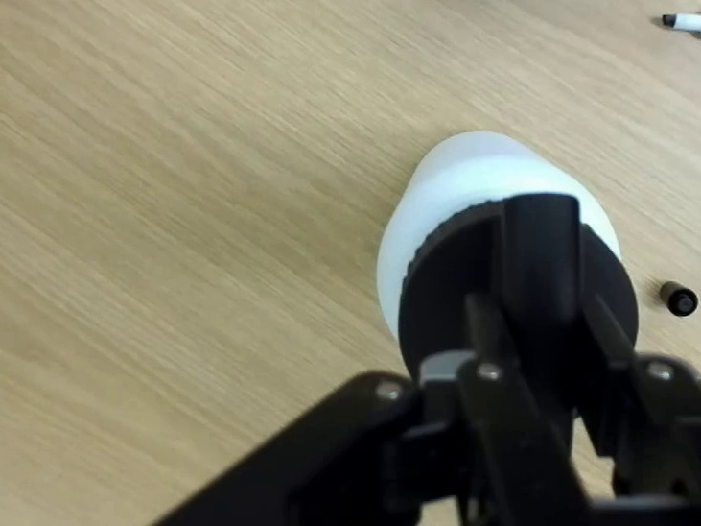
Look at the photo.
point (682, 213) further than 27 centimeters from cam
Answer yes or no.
yes
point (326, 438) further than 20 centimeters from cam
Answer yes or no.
no
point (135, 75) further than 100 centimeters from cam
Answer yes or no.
no
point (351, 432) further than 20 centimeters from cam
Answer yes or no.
no
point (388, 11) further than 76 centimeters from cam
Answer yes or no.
no
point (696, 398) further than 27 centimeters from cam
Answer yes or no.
no
